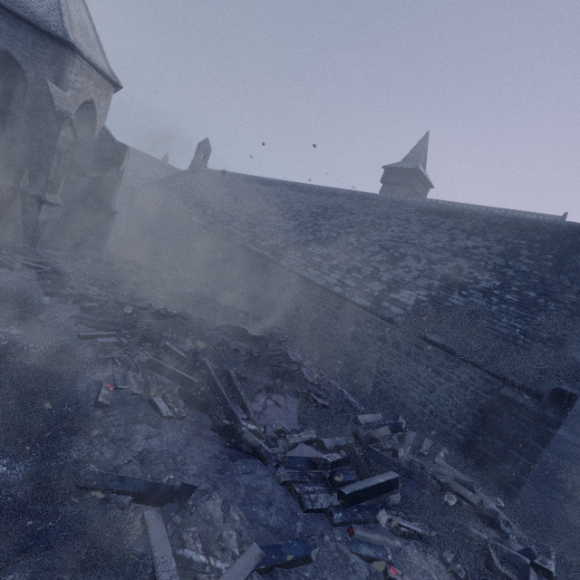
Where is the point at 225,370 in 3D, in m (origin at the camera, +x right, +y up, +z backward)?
(-1.62, -2.01, -7.26)

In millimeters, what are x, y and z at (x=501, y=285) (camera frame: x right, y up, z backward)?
(7474, 144, -10242)

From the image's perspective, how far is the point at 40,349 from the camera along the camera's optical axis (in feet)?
18.9

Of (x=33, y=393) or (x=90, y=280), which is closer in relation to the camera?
(x=33, y=393)

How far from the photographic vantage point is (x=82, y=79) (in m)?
10.9

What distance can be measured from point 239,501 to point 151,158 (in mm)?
57301

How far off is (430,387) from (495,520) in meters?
3.87

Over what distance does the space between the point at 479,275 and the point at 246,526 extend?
1103cm

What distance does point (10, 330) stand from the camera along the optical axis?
20.9 ft

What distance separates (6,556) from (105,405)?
8.52 feet

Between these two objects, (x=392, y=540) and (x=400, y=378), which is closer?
(x=392, y=540)

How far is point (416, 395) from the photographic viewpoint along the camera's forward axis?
368 inches

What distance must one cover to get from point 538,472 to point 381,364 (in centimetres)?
615

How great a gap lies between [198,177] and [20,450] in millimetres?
36232

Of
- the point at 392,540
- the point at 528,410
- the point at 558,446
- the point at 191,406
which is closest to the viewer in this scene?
the point at 392,540

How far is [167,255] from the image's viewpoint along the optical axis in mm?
18719

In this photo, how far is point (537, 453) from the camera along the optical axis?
6887 mm

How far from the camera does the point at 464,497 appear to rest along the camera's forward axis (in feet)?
19.6

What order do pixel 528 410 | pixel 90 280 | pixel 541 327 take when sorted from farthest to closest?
pixel 90 280 → pixel 541 327 → pixel 528 410

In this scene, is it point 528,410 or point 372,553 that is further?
point 528,410

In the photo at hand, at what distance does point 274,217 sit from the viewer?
20109mm

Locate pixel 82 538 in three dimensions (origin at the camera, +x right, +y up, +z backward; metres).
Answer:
(-2.36, -2.84, -3.31)

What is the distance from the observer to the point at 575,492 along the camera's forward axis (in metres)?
8.94
